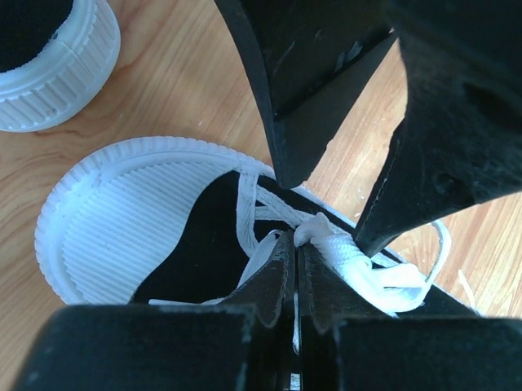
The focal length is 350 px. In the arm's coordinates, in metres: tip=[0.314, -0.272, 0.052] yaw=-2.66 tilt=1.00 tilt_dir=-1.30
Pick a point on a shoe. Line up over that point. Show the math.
Shoe: pixel (33, 48)
Where the gripper would land: (297, 240)
Gap right in the image ≈ -0.095 m
Gap up in the image ≈ 0.063 m
Image right, in the arm's axes = (cos(yaw), sin(yaw)) = (cos(-2.66), sin(-2.66)) = (-0.886, -0.463)
Image up, in the arm's axes = (-sin(yaw), cos(yaw)) = (0.463, -0.886)
Move = gap right · image right + gap up · image up = -0.095 · (-0.886, -0.463) + 0.063 · (0.463, -0.886) = (0.113, -0.012) m
Target = tip + move = (0.314, -0.272) + (0.113, -0.012) = (0.427, -0.284) m
Distance to move = √(0.113² + (-0.012)²) = 0.114 m
Already lined up (within 0.02 m)? 0.114 ≥ 0.02, so no
